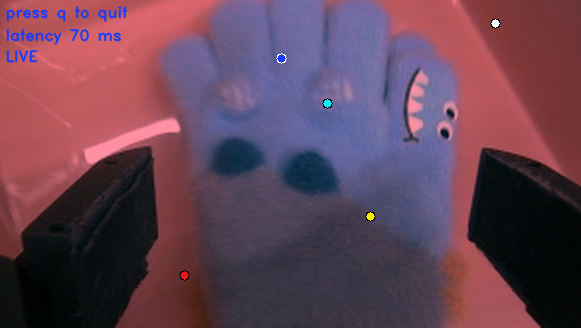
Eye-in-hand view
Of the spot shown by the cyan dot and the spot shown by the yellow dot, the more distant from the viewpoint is the spot shown by the cyan dot.
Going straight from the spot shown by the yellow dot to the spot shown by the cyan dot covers 4.3 centimeters.
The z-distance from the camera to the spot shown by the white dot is 15.8 centimeters.
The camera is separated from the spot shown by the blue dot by 14.1 centimeters.
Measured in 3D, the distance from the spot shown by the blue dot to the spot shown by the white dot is 8.2 centimeters.
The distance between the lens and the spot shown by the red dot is 14.0 centimeters.
